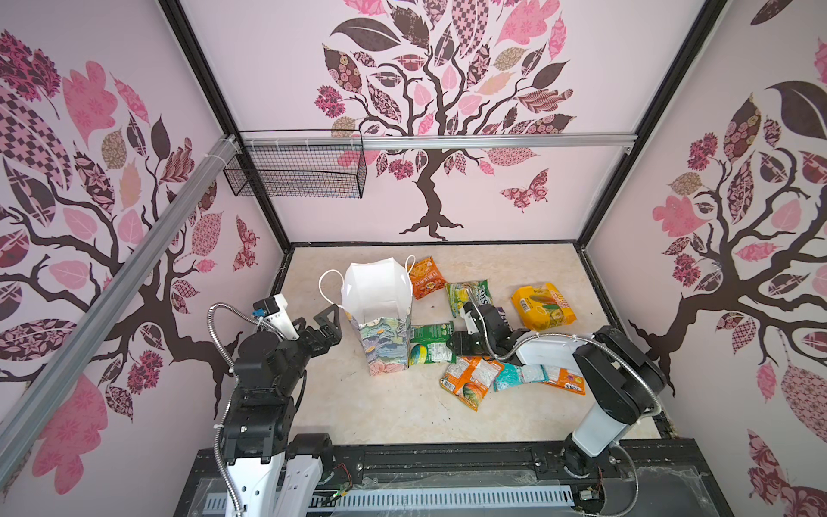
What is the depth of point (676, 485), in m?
0.732
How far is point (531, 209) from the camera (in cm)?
119.0
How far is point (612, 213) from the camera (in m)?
1.113
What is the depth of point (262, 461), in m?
0.428
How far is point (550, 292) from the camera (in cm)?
101.6
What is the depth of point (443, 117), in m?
0.906
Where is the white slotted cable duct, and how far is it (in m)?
(551, 493), 0.722 m
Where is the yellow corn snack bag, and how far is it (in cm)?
(539, 306), 98.6 cm
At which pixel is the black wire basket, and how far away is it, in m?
(319, 171), 0.814 m
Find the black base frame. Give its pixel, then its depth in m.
(668, 478), 0.741 m
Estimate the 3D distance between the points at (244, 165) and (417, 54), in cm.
60.0
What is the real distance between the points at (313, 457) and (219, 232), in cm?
63.6
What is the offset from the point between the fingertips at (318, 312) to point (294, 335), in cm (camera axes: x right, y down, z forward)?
-1.0, 2.9, -10.0
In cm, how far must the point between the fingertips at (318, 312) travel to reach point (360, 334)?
11.0
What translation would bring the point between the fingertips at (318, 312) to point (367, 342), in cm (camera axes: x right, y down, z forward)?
9.1, 8.3, 8.1
